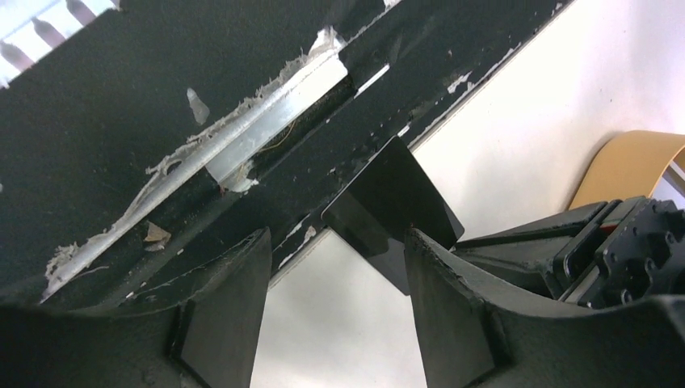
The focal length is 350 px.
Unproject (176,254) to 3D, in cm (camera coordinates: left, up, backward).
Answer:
(6.5, -2.3, -13.8)

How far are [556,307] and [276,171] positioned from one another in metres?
0.110

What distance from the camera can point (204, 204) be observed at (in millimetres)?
137

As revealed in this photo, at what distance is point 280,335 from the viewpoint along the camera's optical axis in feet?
0.576

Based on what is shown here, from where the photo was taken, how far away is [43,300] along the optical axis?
4.75 inches

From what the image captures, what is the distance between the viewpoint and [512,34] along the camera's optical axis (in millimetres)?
179

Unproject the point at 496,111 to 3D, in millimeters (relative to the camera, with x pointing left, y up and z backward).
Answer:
(-86, 47, -193)

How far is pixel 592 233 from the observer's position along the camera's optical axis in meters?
0.134

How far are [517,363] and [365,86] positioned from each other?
4.83 inches

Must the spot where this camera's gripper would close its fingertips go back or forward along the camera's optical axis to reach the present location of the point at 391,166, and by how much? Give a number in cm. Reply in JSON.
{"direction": "forward", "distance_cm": 2.3}

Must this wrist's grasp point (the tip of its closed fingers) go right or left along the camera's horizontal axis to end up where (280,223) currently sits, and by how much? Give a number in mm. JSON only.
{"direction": "left", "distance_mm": 25}

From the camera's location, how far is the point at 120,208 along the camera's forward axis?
0.121m

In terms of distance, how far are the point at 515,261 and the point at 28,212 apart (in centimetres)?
17.6

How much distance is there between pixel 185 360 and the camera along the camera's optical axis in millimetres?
68

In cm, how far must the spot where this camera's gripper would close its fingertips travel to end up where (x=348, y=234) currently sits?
2.5

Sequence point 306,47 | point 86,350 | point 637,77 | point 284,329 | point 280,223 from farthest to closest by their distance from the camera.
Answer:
point 637,77, point 284,329, point 280,223, point 306,47, point 86,350

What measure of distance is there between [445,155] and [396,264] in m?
0.066

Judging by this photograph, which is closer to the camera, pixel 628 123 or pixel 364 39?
pixel 364 39

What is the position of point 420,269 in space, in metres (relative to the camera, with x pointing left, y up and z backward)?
(-0.028, -0.026, -0.121)

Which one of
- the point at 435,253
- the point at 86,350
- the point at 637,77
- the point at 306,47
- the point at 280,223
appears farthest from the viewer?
the point at 637,77

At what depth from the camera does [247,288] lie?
111 mm

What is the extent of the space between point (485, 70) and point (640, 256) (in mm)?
107

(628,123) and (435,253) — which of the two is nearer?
(435,253)

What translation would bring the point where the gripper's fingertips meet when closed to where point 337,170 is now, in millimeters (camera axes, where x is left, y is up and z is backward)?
(0, 28, -10)

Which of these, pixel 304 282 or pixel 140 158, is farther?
pixel 304 282

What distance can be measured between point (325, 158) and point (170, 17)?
0.076 meters

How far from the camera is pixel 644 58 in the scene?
0.240m
